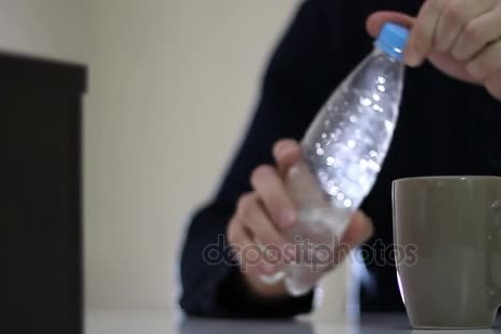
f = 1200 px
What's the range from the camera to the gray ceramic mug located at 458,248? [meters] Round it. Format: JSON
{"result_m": 0.77}
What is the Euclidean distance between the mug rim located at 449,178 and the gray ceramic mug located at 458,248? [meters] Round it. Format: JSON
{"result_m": 0.05}
